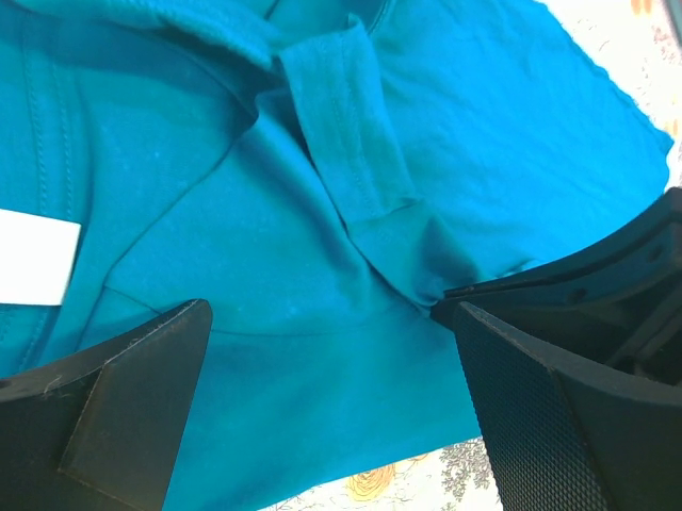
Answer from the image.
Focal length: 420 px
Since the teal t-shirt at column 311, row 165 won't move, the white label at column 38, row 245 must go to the right in the image to meet it.
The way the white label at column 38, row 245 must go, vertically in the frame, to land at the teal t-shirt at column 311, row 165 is up.
